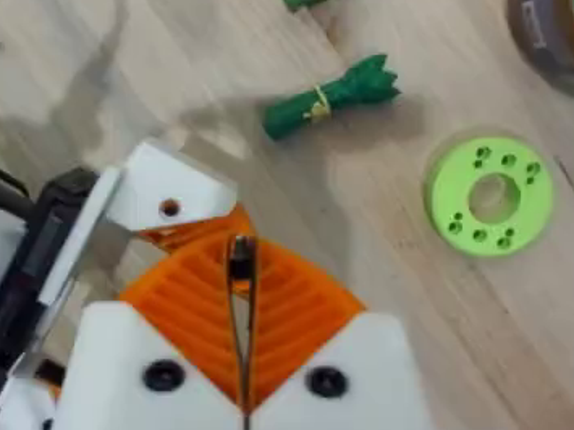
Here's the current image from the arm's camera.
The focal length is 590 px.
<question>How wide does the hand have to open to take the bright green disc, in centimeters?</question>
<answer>It's about 9.0cm across.</answer>
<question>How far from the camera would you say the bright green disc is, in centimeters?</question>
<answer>Close to 43.5cm.</answer>
